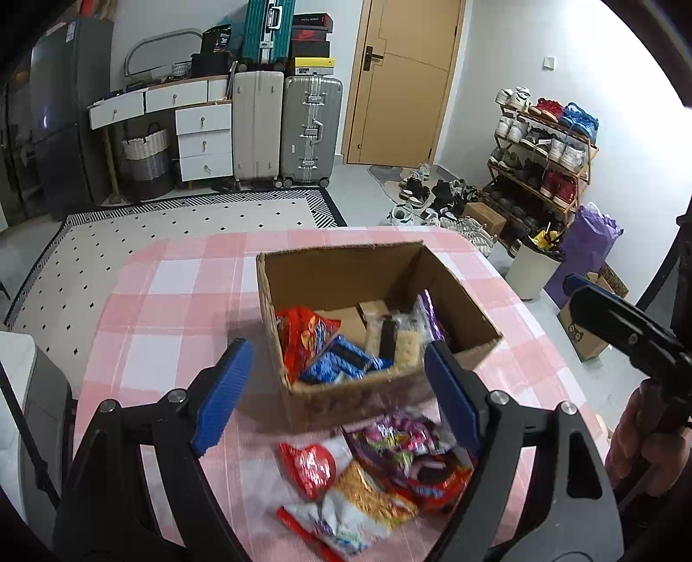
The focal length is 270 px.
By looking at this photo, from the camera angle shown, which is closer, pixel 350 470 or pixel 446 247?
pixel 350 470

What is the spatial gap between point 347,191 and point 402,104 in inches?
46.24

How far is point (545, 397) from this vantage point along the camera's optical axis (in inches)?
13.64

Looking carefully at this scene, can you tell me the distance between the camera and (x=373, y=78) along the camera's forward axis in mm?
2003

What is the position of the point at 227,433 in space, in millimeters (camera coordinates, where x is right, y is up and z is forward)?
(-137, -191, 266)

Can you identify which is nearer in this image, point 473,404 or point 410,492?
point 473,404

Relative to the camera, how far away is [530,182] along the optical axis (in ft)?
5.855

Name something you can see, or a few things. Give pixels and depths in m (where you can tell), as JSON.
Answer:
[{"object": "red heart-print packet", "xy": [309, 467], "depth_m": 0.235}, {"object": "red snack bag", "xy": [303, 334], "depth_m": 0.330}, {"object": "cardboard box", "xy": [380, 319]}, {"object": "pink-checked tablecloth", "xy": [173, 311], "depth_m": 0.387}, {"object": "blue cookie packet", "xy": [341, 365]}, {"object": "purple packet", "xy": [427, 318]}]

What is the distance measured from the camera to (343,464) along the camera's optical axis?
24.3 cm

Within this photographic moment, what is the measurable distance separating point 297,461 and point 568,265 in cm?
212.3

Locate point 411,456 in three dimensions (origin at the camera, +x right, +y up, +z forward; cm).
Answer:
(7.6, -18.8, 22.9)

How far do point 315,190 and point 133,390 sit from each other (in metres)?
2.093

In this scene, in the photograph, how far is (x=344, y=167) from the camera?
2.580 metres

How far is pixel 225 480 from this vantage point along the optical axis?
22.0cm

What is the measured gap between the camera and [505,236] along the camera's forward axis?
200.4cm

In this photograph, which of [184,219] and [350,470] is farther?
[184,219]

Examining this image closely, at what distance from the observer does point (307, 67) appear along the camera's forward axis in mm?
1592

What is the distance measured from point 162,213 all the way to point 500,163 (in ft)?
9.406
